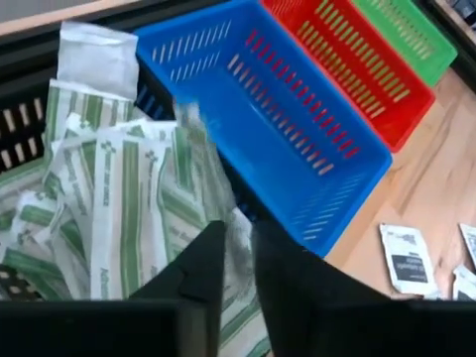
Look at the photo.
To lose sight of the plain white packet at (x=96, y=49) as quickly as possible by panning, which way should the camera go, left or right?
right
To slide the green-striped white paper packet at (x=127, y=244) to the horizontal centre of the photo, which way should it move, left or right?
right
